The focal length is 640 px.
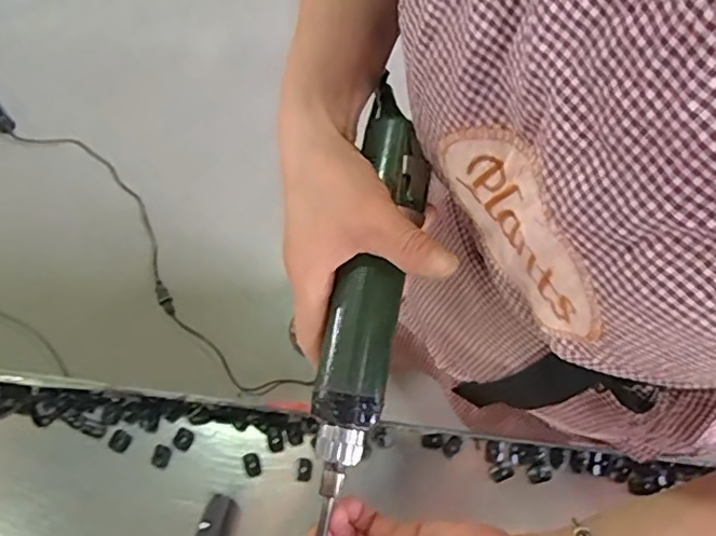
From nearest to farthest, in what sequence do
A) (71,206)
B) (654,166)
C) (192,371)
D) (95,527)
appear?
(654,166), (95,527), (192,371), (71,206)

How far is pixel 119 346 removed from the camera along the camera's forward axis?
1.311 metres

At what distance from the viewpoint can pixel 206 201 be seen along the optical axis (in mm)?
1446

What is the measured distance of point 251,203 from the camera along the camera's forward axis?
1443mm

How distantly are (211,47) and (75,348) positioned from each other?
75.0 cm

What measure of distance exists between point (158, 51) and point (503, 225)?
1.421m

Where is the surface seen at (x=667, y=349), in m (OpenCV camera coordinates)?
(0.123, 0.033, 0.251)

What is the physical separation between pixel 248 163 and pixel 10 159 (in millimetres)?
521

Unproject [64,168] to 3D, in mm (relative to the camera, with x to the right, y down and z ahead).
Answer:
(-652, -219, 1449)

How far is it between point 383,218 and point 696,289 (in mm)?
161

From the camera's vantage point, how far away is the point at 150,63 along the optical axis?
152.2cm

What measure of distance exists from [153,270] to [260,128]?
399 millimetres

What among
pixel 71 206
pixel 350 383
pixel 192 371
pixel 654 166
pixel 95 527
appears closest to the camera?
pixel 654 166

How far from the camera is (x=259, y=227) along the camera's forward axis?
4.685 feet

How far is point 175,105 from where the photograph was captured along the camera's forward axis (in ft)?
4.914

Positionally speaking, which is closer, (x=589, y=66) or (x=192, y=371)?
(x=589, y=66)

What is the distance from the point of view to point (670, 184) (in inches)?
8.08

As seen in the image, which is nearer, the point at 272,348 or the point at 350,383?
the point at 350,383

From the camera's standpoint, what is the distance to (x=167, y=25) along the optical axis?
154.4 centimetres

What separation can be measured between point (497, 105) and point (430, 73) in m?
0.037

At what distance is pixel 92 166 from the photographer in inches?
57.18

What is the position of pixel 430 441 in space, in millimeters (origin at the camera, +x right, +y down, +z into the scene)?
(62, 148, 538)

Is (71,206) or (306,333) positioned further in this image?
(71,206)
